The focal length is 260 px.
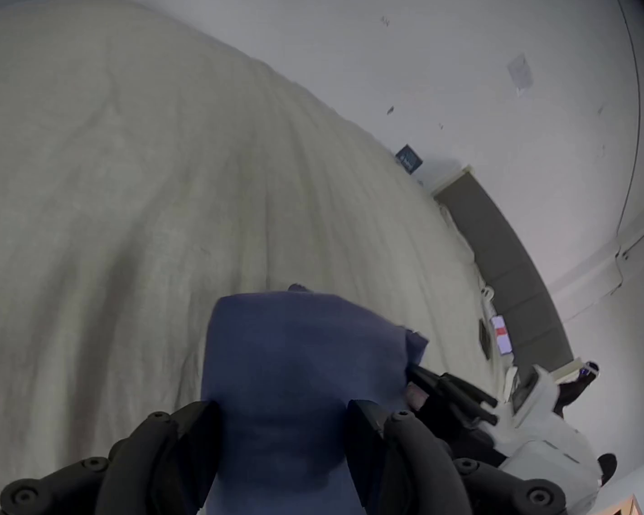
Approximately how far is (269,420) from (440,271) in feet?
1.978

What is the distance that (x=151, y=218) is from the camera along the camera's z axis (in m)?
0.136

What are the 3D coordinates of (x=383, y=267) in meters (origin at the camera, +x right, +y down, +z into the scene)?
(0.084, 0.012, 0.347)

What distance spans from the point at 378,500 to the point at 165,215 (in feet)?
0.614

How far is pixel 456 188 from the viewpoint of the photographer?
134.9cm

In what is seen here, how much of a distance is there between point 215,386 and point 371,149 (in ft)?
3.016

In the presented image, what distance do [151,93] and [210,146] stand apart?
10.4cm

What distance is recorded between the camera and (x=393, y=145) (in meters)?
1.256

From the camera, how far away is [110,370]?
0.259ft

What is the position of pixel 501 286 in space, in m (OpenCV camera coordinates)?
(0.817, 0.103, 0.996)

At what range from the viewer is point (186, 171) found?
17.8 centimetres

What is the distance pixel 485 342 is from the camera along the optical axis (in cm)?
70.4

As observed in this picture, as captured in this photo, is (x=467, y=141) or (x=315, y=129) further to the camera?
(x=467, y=141)

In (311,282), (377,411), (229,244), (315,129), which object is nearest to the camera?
(377,411)

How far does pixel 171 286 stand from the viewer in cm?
12.4

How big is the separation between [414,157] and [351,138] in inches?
30.36

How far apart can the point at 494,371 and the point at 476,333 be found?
0.140 meters

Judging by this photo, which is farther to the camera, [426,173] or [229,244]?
[426,173]

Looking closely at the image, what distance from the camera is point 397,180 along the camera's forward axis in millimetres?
836

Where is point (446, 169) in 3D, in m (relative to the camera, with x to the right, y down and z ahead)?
(0.765, -0.548, 1.422)

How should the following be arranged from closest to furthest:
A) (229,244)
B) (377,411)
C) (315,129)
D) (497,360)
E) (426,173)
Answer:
(377,411), (229,244), (315,129), (497,360), (426,173)

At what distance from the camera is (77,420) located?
5.6 cm

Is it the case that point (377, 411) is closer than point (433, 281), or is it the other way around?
point (377, 411)
